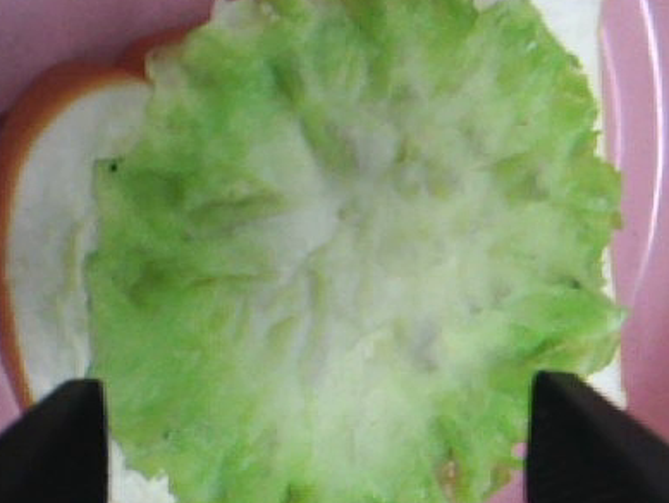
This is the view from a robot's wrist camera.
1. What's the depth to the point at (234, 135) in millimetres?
147 mm
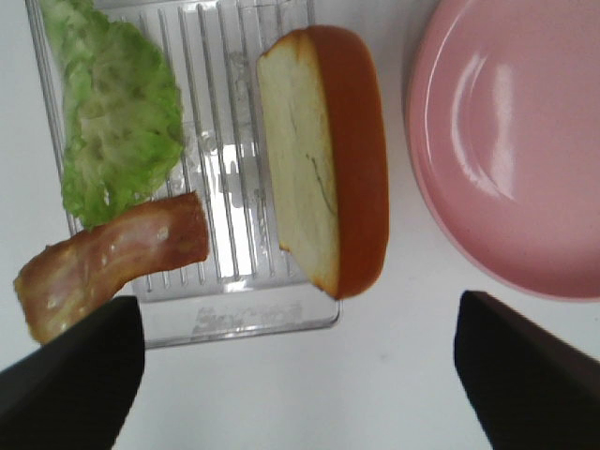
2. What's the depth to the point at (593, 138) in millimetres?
279 mm
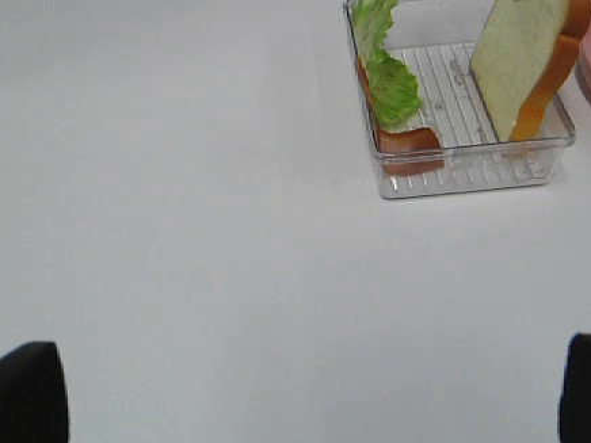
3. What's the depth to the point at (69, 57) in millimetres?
599 mm
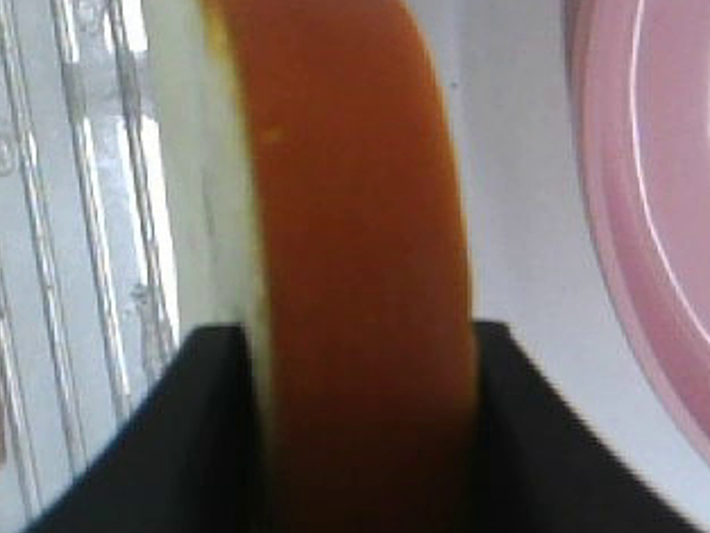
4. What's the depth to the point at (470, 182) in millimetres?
233 mm
